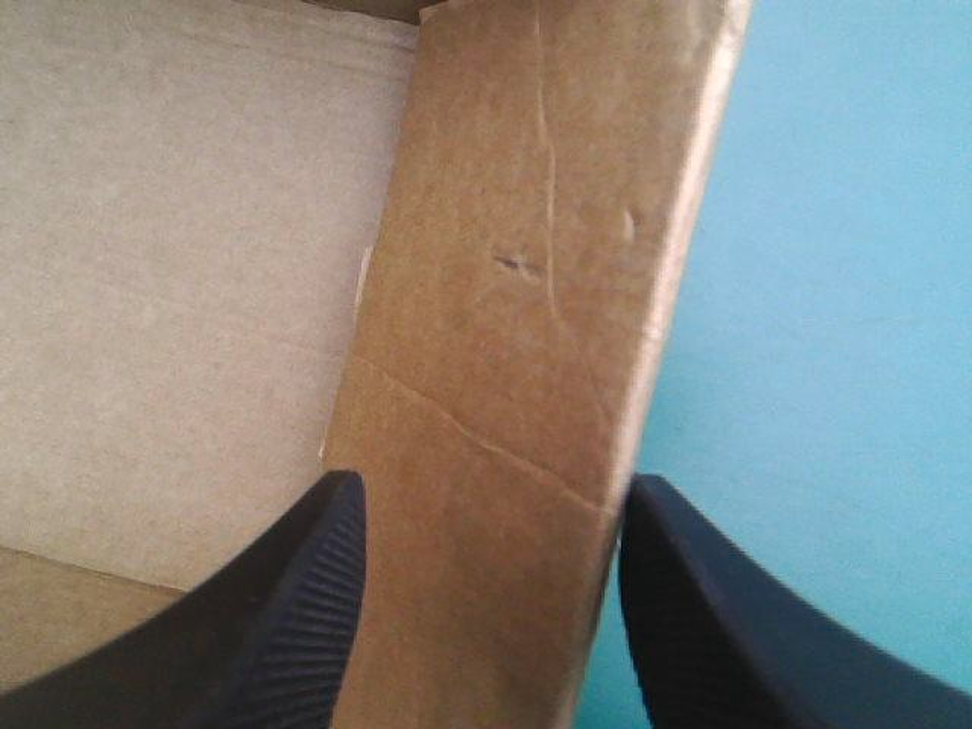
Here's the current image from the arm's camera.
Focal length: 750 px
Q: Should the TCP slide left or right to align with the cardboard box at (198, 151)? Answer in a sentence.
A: That's left.
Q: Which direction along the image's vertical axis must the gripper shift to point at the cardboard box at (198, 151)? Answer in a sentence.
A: The answer is up.
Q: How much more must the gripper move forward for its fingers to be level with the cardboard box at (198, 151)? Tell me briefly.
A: Something like 12.1 centimeters.
